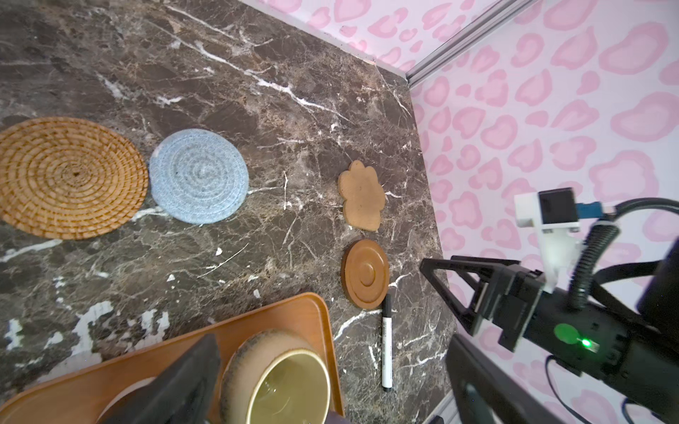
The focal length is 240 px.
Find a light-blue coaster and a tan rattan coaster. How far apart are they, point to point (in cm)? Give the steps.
Light-blue coaster: at (199, 178), depth: about 27.9 cm
Tan rattan coaster: at (74, 175), depth: about 21.7 cm
Offset across the image: about 8.1 cm
Depth offset = 27.9 - 21.7 = 6.2 cm
Total distance = sqrt(offset across the image^2 + depth offset^2) = sqrt(8.1^2 + 6.2^2) = 10.2 cm
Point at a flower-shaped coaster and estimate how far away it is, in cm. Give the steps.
Pixel: (361, 192)
Opposite edges: (355, 160), (369, 230)
Span in pixels = sqrt((369 - 355)^2 + (230 - 160)^2) = 71 px
Actual span: about 12.5 cm
Distance from the camera = focal length * actual span / span in pixels = 240 * 12.5 / 71 = 42.3 cm
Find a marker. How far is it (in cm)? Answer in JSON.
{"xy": [387, 298], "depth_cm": 43.1}
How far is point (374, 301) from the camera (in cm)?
40.7
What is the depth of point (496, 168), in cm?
56.0
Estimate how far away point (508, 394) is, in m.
0.063
